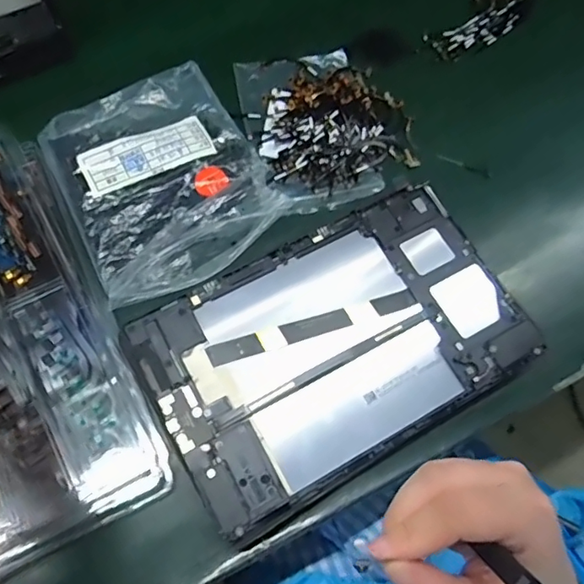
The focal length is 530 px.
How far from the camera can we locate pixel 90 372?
0.325 m

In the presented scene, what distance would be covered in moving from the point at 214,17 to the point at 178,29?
1.76 inches

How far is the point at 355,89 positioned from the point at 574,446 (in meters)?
0.950

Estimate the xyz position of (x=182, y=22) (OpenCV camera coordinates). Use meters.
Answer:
(-0.121, -0.300, 0.587)

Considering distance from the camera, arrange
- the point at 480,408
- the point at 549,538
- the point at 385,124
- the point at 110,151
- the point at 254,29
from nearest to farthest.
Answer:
the point at 549,538, the point at 480,408, the point at 110,151, the point at 385,124, the point at 254,29

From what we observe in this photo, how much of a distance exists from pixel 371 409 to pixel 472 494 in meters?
0.112

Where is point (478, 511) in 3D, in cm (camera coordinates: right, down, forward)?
(7.6, 9.0, 21.6)

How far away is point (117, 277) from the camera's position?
37.1 cm

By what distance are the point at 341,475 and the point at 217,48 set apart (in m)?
0.484

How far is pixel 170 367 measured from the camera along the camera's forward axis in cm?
33.4

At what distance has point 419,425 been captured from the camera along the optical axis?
327 mm

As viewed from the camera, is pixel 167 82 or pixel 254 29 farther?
pixel 254 29

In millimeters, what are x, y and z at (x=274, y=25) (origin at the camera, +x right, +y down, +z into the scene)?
(-18, -285, 565)

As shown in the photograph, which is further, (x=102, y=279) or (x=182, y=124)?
(x=182, y=124)

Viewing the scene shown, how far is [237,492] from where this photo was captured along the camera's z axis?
0.306m

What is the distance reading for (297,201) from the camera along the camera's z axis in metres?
0.408

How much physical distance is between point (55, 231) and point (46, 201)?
0.106ft

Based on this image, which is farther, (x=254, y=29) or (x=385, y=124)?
(x=254, y=29)

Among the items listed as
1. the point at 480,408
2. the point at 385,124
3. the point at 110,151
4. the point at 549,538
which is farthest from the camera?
the point at 385,124

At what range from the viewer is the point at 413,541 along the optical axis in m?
0.213

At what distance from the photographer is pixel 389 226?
37.8 cm

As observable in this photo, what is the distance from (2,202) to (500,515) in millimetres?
360

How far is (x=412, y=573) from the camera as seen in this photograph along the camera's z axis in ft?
0.697
